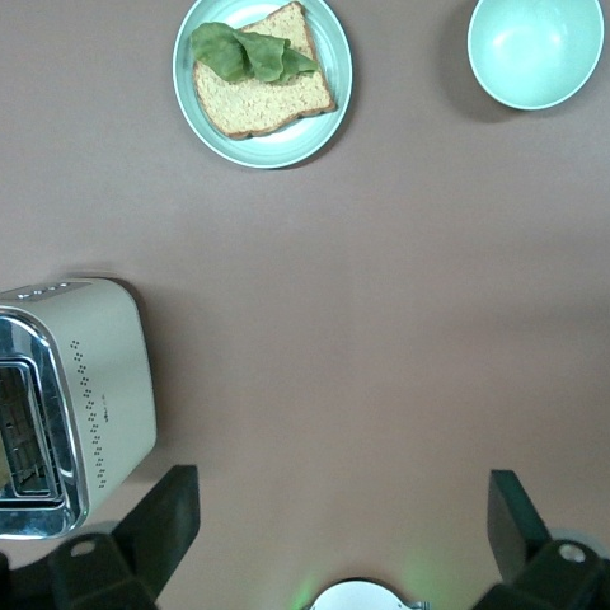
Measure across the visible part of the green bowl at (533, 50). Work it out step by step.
True size ≈ 13.2 cm
Edges: (469, 55), (599, 55)
Size in pixels = 599 - 469 = 130 px
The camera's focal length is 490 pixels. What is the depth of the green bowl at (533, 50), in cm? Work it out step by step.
Distance = focal length * true size / size in pixels = 490 * 13.2 / 130 = 49.8 cm
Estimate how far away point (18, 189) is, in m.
0.601
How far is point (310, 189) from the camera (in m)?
0.588
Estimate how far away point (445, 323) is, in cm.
61.9
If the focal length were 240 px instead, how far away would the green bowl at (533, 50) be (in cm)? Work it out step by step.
Distance = focal length * true size / size in pixels = 240 * 13.2 / 130 = 24.4 cm
